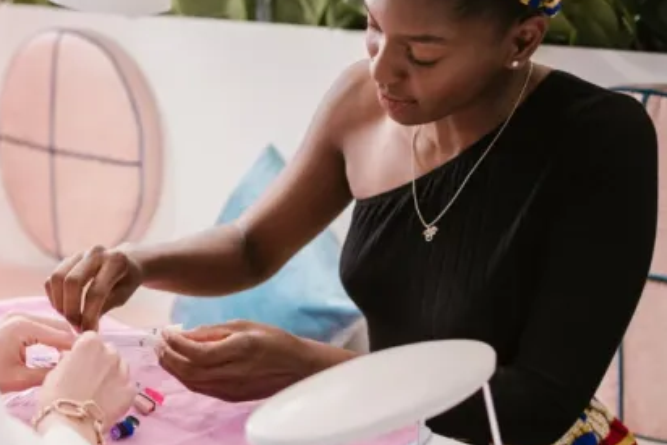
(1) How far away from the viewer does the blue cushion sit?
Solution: 2.61 m
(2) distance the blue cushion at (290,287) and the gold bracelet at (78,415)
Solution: 0.99 m
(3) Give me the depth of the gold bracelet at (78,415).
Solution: 1.65 m
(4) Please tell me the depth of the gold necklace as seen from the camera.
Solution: 2.07 m
